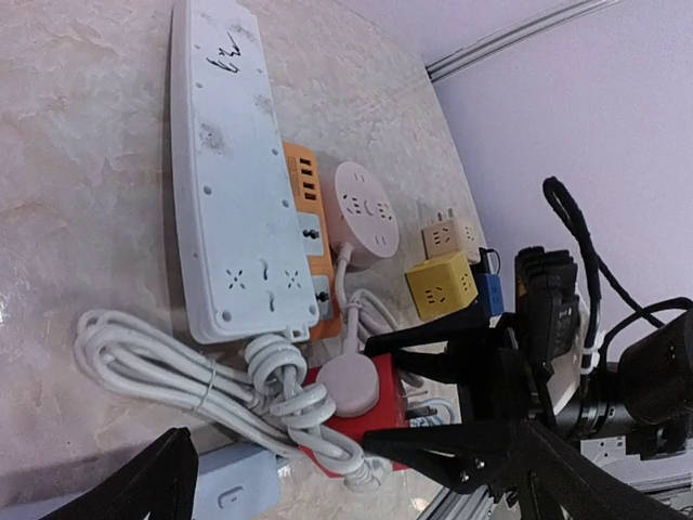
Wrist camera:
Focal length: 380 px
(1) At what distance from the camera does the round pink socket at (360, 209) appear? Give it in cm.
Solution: Depth: 34.6 centimeters.
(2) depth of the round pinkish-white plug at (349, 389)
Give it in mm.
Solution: That's 204 millimeters.
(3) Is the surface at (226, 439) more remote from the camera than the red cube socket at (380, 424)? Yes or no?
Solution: yes
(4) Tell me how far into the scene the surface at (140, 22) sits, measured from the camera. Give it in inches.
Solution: Close to 9.5 inches.
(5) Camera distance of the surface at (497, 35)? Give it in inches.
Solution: Looks like 26.6 inches.
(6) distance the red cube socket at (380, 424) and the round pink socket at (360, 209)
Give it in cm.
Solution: Estimated: 20.2 centimeters.
